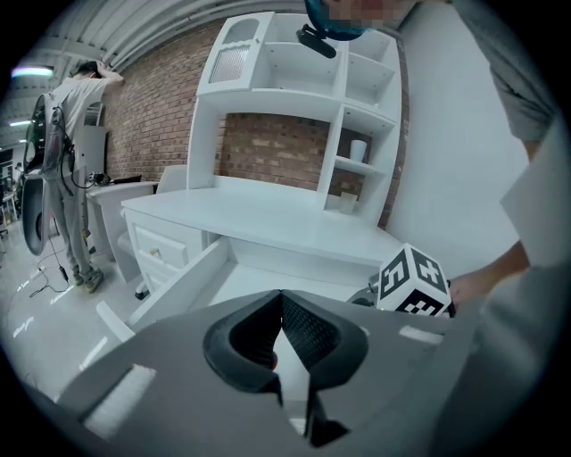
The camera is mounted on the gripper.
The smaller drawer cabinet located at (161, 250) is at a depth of 0.326 m.
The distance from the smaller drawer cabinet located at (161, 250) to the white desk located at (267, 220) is 0.347 m.
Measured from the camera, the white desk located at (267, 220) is 0.378 m away.
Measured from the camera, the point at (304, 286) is 0.343 m away.
